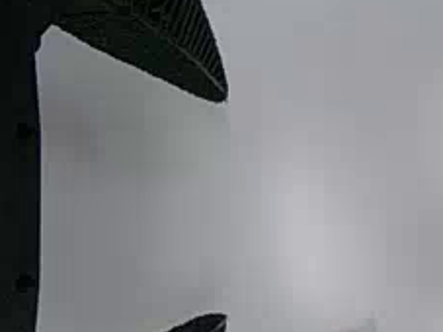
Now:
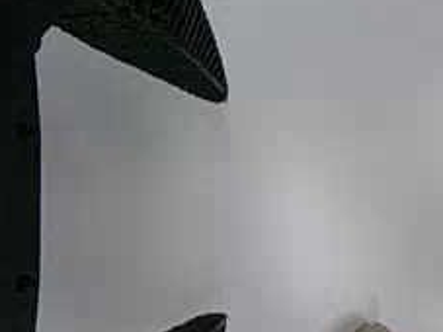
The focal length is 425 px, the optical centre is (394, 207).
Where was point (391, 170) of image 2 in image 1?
[392, 175]
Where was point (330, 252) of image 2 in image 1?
[328, 259]
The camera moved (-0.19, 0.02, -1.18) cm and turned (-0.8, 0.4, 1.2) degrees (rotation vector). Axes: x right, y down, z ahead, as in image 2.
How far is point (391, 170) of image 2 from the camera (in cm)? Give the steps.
Match in image 1: (392, 175)
Lens distortion: small
With the camera's turn undone = (392, 175) rotated by (0.8, -0.4, -1.2) degrees = (388, 169)
Parallax in x = 388 − 391 = -3 px, too small to triangulate
Depth by eye ≈ 40.2 cm
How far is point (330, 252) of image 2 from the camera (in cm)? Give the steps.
Match in image 1: (328, 259)
Lens distortion: small
With the camera's turn undone = (328, 259) rotated by (0.8, -0.4, -1.2) degrees = (326, 254)
Parallax in x = 326 − 330 = -4 px, too small to triangulate
Depth by eye ≈ 36.6 cm
